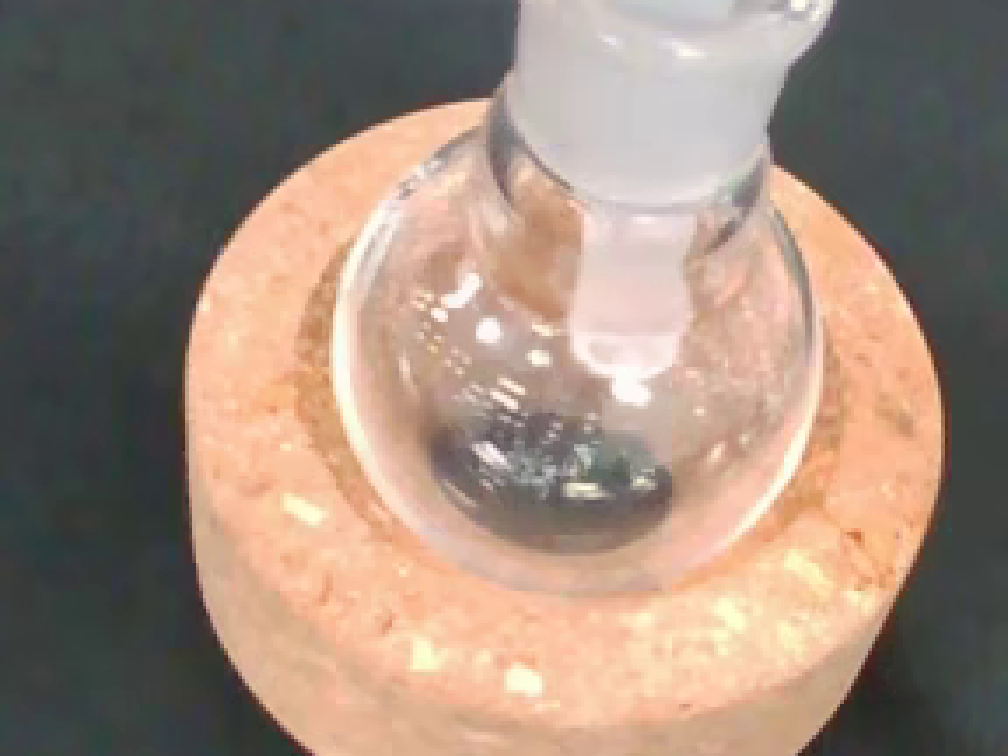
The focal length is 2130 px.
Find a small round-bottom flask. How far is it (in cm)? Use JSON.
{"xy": [575, 337], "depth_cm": 19.9}
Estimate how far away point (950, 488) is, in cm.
25.6
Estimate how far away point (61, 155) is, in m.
0.260
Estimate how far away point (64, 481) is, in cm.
23.4
